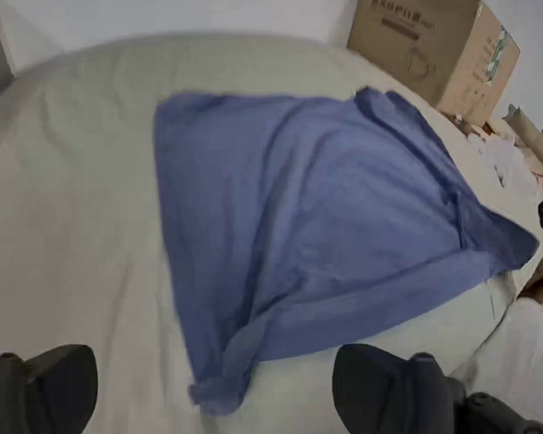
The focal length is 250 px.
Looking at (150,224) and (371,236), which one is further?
(371,236)

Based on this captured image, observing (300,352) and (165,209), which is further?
(165,209)

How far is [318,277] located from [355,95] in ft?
1.515

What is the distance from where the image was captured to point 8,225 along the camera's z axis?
0.611ft

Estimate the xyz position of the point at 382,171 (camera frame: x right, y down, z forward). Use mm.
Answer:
(176, -71, 376)

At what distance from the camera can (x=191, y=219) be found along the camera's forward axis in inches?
9.73

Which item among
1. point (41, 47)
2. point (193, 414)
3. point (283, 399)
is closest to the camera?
point (193, 414)

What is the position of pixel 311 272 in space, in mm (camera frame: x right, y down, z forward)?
(40, 52, 239)

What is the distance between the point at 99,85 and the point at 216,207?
1.415ft

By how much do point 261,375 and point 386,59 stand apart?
1221 mm

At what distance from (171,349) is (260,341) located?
0.237 ft

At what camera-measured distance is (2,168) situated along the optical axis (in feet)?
0.755

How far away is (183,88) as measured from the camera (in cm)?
42.4

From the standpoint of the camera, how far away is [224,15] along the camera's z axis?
806mm

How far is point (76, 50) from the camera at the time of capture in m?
0.614

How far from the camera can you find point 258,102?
0.404m

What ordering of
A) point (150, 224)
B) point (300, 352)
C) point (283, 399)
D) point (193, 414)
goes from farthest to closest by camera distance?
1. point (150, 224)
2. point (300, 352)
3. point (283, 399)
4. point (193, 414)

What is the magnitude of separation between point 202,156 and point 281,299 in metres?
0.195

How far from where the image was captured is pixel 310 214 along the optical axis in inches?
11.25

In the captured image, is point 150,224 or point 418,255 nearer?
point 150,224

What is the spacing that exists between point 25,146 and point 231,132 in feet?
1.139

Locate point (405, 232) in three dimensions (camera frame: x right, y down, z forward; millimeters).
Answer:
(177, 17, 307)

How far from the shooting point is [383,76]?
2.707ft
